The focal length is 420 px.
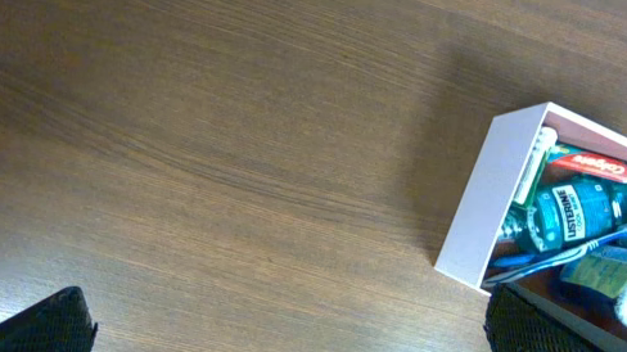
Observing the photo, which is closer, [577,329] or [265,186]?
[577,329]

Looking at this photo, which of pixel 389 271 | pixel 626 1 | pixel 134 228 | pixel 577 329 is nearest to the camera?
pixel 577 329

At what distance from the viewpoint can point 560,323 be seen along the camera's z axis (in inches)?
2.94

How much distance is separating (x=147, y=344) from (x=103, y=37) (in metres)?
0.336

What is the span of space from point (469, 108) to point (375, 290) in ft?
0.777

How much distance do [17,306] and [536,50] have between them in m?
0.651

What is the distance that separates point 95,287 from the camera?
1.430 ft

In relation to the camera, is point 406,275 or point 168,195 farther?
point 406,275

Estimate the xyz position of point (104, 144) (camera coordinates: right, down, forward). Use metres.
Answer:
(-0.226, -0.034, 0.441)

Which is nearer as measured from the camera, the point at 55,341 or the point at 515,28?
the point at 55,341

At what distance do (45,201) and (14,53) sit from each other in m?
0.165

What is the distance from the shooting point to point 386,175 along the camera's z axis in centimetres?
47.8

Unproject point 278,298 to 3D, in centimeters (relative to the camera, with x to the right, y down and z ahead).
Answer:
(-3.9, 13.4, 45.9)

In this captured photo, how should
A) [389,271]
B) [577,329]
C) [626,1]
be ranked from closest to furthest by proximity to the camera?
[577,329]
[389,271]
[626,1]

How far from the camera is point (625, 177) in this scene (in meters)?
0.461

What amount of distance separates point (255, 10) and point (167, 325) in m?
0.360

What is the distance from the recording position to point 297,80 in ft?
1.538

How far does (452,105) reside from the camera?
1.607ft

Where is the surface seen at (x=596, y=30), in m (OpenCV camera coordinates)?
(0.348, -0.179, 0.515)

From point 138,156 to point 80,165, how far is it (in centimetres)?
6.2

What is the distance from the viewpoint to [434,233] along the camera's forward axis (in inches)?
18.97

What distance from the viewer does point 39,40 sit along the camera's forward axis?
435 millimetres

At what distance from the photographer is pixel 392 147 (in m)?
0.480
